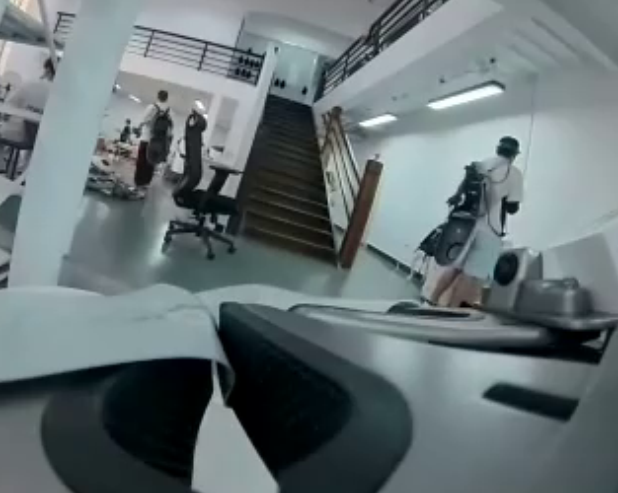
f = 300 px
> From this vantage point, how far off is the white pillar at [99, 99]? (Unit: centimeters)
105.4
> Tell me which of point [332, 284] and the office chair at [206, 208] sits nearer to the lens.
office chair at [206, 208]
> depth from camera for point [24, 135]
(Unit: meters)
1.546
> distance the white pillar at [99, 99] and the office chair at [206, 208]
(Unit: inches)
51.3
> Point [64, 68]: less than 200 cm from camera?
Yes.
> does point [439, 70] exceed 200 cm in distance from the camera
Yes.
